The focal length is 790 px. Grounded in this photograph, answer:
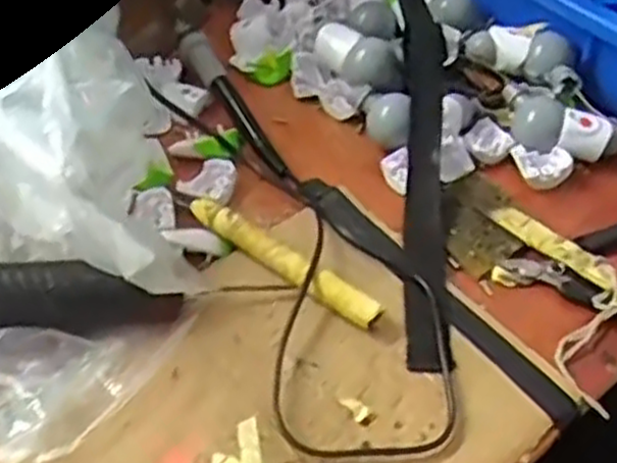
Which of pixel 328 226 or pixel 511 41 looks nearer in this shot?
pixel 328 226

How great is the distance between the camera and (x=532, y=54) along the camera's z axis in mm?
533

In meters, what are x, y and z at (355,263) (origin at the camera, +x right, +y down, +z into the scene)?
(0.027, 0.019, 0.461)

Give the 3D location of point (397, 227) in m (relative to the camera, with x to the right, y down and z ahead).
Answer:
(0.054, -0.002, 0.477)

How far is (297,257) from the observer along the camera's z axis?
445mm

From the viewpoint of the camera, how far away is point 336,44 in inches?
21.21

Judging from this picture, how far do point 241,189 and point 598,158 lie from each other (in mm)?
231

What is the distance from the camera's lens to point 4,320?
1.312 feet

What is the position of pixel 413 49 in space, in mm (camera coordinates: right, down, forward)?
(67, -117, 505)

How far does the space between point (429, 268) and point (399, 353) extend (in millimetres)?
60

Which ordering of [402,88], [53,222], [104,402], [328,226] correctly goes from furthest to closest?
1. [402,88]
2. [328,226]
3. [104,402]
4. [53,222]

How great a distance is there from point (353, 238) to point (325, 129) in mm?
106

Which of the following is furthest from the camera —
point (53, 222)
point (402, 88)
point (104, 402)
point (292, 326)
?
point (402, 88)

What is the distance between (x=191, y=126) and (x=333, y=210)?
117mm

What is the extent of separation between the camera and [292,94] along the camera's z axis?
56.2 cm

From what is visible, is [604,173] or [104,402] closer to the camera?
[104,402]

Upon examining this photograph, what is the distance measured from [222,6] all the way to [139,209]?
0.745 ft

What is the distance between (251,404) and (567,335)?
0.176 m

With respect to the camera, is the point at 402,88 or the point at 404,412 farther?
the point at 402,88

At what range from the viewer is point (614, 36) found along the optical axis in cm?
49.0

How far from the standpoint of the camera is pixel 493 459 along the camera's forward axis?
386mm

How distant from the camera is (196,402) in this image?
40.7cm

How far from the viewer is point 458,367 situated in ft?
1.364
